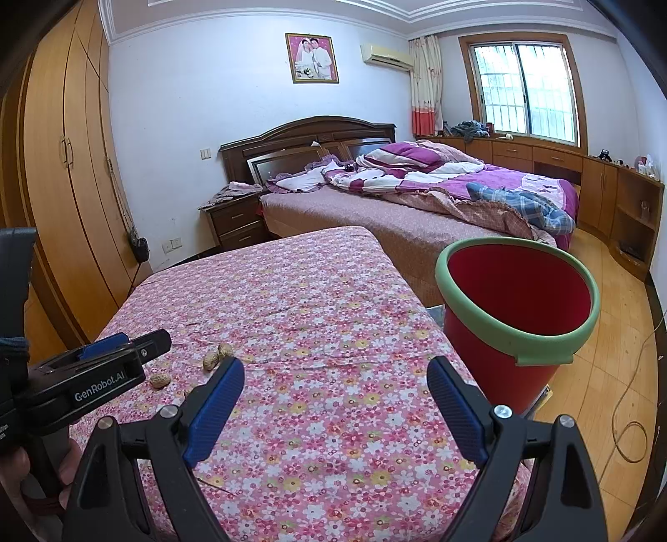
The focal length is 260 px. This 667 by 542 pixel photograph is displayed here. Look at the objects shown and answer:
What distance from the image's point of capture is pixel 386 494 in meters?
0.123

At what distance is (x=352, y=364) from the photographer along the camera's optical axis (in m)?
0.228

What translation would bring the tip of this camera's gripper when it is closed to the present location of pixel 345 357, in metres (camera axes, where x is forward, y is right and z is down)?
(0.109, 0.009, 0.028)

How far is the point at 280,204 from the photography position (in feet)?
5.302

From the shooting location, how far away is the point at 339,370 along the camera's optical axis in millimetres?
225

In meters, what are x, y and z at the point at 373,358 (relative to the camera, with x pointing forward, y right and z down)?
(0.229, 0.036, 0.063)

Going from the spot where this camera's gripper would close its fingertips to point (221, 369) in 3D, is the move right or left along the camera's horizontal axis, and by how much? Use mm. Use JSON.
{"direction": "left", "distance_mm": 48}

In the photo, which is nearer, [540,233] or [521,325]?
[521,325]

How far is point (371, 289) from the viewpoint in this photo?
324 millimetres

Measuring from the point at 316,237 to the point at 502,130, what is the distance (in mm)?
3550

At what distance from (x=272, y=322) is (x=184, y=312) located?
17.5cm

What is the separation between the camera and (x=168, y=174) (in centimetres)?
163.0

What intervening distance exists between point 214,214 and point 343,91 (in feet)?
6.438

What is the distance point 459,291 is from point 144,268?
202.8 cm

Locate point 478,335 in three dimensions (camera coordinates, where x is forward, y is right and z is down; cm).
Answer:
(23.3, 14.9, 4.8)

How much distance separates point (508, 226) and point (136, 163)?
241.7cm

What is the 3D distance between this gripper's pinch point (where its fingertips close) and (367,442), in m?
0.082

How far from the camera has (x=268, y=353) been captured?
10.20 inches

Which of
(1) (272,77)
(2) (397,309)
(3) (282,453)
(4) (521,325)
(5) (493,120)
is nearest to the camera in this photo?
(3) (282,453)

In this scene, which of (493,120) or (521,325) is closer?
(521,325)

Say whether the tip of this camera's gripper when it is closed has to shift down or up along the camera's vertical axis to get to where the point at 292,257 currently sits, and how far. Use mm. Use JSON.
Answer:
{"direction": "up", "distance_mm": 95}

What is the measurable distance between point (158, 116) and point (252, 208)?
4.077 ft

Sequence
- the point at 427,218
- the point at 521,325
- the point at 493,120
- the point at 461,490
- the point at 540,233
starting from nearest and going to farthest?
the point at 461,490 < the point at 521,325 < the point at 540,233 < the point at 427,218 < the point at 493,120

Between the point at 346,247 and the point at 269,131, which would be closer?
the point at 346,247

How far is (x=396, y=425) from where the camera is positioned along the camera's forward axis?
168mm

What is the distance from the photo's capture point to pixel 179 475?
0.043 m

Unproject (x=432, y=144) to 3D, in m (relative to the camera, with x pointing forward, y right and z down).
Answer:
(1.570, 0.721, -1.067)
